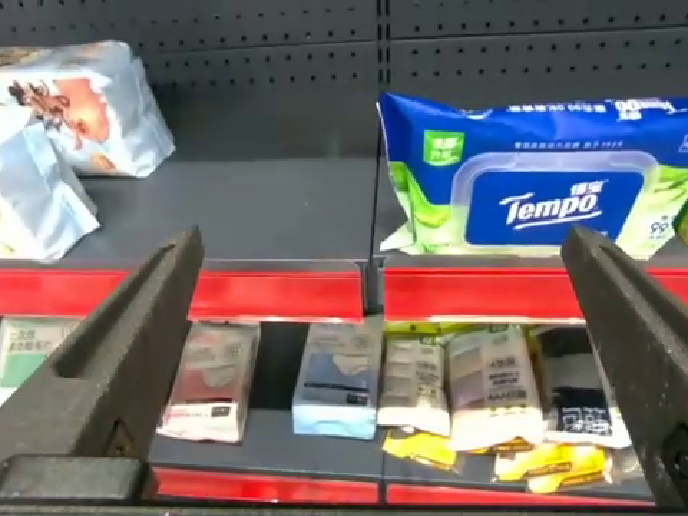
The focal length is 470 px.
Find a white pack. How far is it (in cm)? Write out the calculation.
Location: (413, 403)
Opposite edges: (381, 387), (443, 387)
Span in pixels = 443 - 381 = 62 px
Actual span ≈ 8.8 cm
Distance = focal length · actual span / span in pixels = 470 · 8.8 / 62 = 66.7 cm
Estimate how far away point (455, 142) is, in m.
0.259
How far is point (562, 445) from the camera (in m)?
0.565
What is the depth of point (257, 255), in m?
0.356
